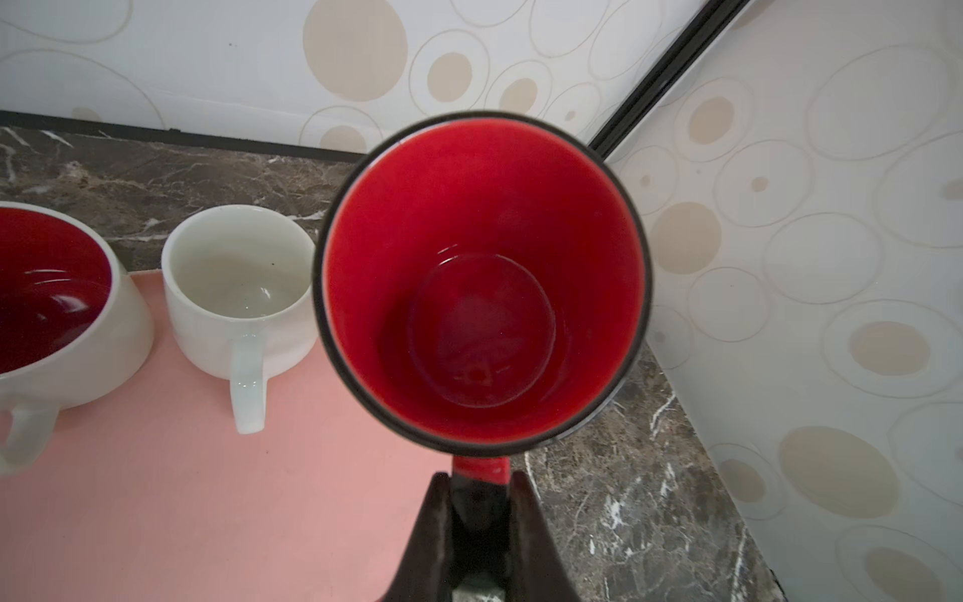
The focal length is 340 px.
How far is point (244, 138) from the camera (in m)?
0.369
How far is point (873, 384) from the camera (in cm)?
38.6
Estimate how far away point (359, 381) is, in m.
0.071
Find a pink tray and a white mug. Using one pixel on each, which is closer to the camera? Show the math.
Pink tray: at (158, 506), depth ~ 20.2 cm
White mug: at (222, 243), depth ~ 22.9 cm
Comparison: 20.2 < 22.9
Closer to the camera: pink tray
